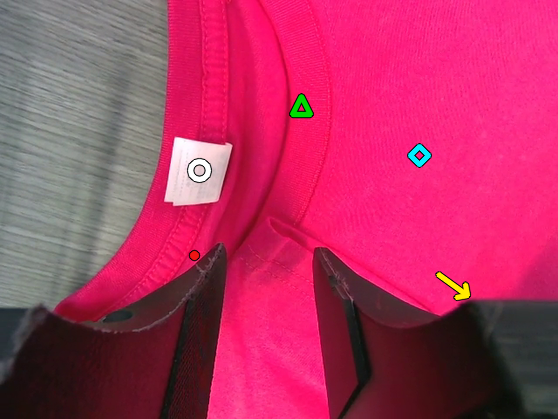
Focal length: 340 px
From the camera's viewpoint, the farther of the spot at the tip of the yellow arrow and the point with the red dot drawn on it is the spot at the tip of the yellow arrow.
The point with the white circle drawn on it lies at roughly 0.133 meters from the camera.
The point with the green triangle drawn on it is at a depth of 0.152 meters.
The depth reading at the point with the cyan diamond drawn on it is 0.169 meters.
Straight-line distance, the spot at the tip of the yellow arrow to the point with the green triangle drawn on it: 0.143 meters.
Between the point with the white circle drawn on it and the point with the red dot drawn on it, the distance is 0.043 meters.
